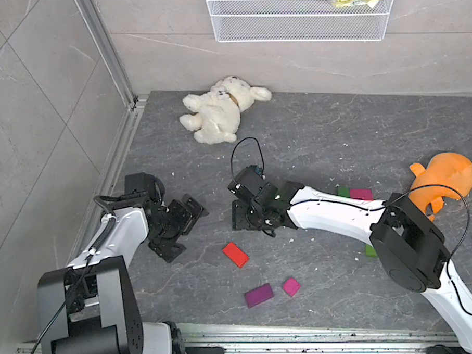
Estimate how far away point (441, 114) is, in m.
1.19
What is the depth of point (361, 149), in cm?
109.7
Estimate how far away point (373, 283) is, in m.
0.86
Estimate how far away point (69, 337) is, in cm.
42.8
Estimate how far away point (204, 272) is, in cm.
87.8
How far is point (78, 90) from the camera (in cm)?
100.6
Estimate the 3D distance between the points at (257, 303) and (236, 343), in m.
0.09
